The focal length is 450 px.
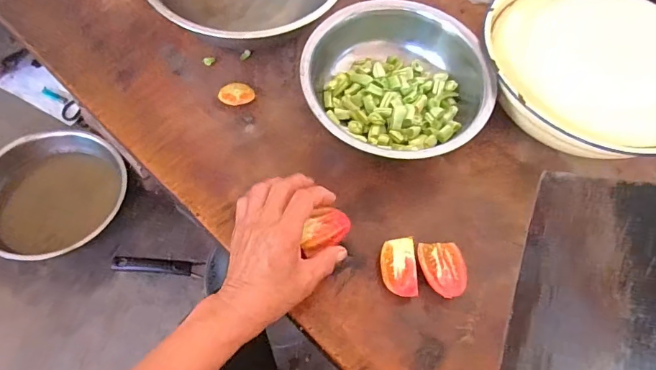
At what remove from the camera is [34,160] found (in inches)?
39.97

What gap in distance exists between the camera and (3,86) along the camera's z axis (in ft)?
3.663

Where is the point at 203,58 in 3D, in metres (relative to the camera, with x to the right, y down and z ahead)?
(-0.148, -0.150, 0.531)

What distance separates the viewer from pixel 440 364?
0.407m

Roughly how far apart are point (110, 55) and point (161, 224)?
57.4cm

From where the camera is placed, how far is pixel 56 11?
55.0 centimetres

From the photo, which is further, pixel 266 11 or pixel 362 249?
pixel 266 11

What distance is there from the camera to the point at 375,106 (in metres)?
0.495

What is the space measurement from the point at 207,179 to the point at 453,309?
0.280m

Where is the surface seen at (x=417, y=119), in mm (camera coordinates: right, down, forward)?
(99, -72, 494)

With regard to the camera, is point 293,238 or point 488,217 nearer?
point 293,238

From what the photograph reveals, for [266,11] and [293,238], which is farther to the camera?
[266,11]

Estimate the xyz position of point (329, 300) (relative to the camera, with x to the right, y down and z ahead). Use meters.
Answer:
(0.001, 0.109, 0.421)

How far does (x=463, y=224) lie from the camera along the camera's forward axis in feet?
1.546

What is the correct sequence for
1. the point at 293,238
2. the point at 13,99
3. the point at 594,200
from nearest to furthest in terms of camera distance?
the point at 594,200
the point at 293,238
the point at 13,99

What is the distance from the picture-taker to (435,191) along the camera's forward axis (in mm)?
490

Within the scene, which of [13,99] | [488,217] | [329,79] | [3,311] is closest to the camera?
[488,217]

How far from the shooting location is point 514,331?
0.330 m

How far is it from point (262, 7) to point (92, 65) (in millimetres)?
213

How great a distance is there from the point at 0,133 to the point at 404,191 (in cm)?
110.1

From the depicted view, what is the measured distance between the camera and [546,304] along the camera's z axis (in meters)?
0.320

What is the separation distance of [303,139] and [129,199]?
0.659 meters

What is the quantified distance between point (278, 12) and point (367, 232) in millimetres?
297
